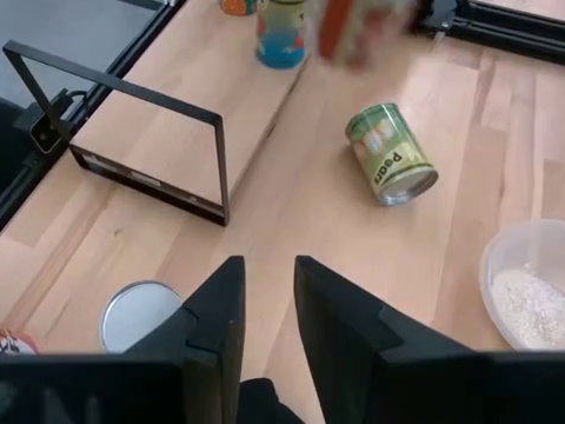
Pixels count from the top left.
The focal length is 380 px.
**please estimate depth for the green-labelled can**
Close to 39.3 cm.

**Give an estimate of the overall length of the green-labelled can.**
Best guess, 11.5 cm.

